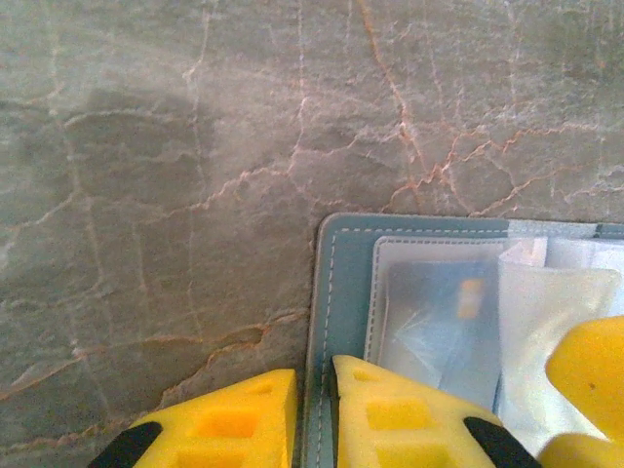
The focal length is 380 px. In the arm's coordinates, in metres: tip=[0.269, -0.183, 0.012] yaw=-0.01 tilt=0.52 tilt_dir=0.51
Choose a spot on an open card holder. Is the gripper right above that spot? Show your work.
Open card holder: pixel (336, 322)
Where the gripper would land: (310, 374)
Gap right in the picture: about 0.007 m
Gap up in the picture: about 0.013 m
Picture right, in the arm's axes = (cos(yaw), sin(yaw)) = (cos(-0.01), sin(-0.01)) = (1.000, -0.010)
Picture up, in the arm's axes = (-sin(yaw), cos(yaw)) = (0.010, 1.000)
Move = gap right * picture right + gap up * picture up = 0.007 * (1.000, -0.010) + 0.013 * (0.010, 1.000) = (0.007, 0.013) m
Target = tip + move = (0.269, -0.183) + (0.007, 0.013) = (0.276, -0.170) m
Distance to move = sqrt(0.007^2 + 0.013^2) = 0.015 m
Lined up (within 0.02 m)? 0.015 < 0.02, so yes
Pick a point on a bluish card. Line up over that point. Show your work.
Bluish card: pixel (444, 303)
Where the gripper would land: (310, 374)
Gap right in the picture: about 0.039 m
Gap up in the picture: about 0.012 m
Picture right, in the arm's axes = (cos(yaw), sin(yaw)) = (cos(-0.01), sin(-0.01)) = (1.000, -0.010)
Picture up, in the arm's axes = (-sin(yaw), cos(yaw)) = (0.010, 1.000)
Move = gap right * picture right + gap up * picture up = 0.039 * (1.000, -0.010) + 0.012 * (0.010, 1.000) = (0.039, 0.012) m
Target = tip + move = (0.269, -0.183) + (0.039, 0.012) = (0.308, -0.171) m
Distance to move = sqrt(0.039^2 + 0.012^2) = 0.041 m
Lined up before moving (within 0.02 m)? 0.041 >= 0.02, so no
